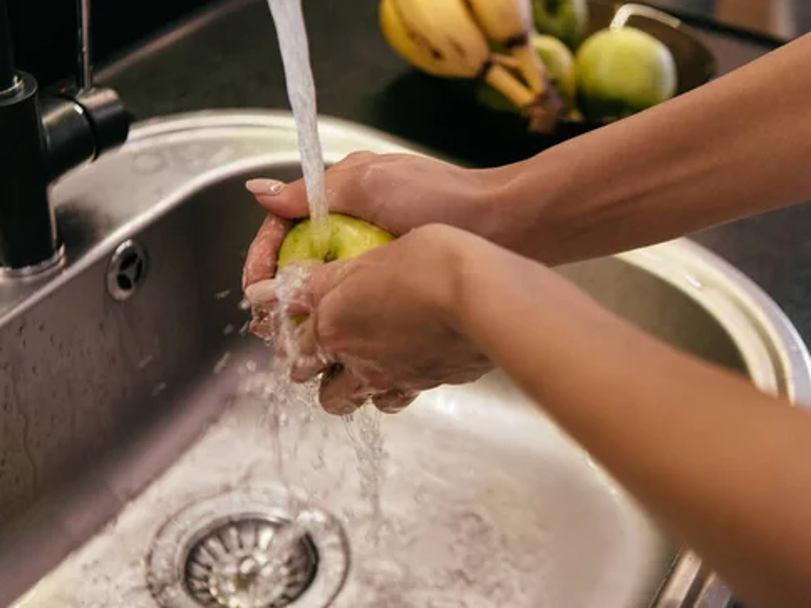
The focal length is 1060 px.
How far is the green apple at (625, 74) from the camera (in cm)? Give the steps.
Endpoints: (576, 74), (677, 74)
Physical size ≈ 8.6 cm
Size in pixels = 677 - 576 = 101 px
Depth = focal length × physical size / size in pixels = 1060 × 8.6 / 101 = 90.3 cm
